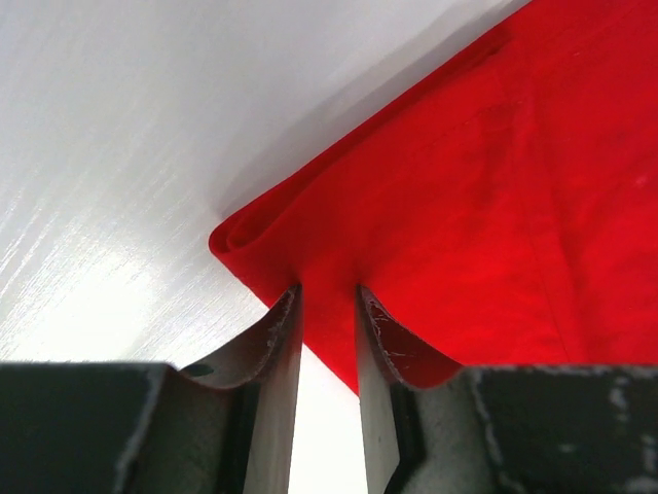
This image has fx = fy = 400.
<question>200 mm — is the spot at pixel <287, 389> closer than that to the camera?
[a] No
[b] Yes</question>
<answer>b</answer>
<question>Given the spot at pixel <384, 121> and the spot at pixel <169, 286>, return the one closer to the camera.
[a] the spot at pixel <384, 121>
[b] the spot at pixel <169, 286></question>
<answer>a</answer>
<question>Give me the depth of the spot at pixel <523, 230>.
[a] 308 mm
[b] 96 mm
[c] 142 mm
[d] 209 mm</question>
<answer>c</answer>
<question>How far is the spot at pixel <632, 249> from where the picture was taken?
[a] 157 mm
[b] 58 mm
[c] 96 mm</question>
<answer>a</answer>
<question>Judging from the image, how far is the spot at pixel <216, 358> from the spot at pixel <384, 121>?
[a] 36 mm
[b] 83 mm
[c] 55 mm</question>
<answer>b</answer>
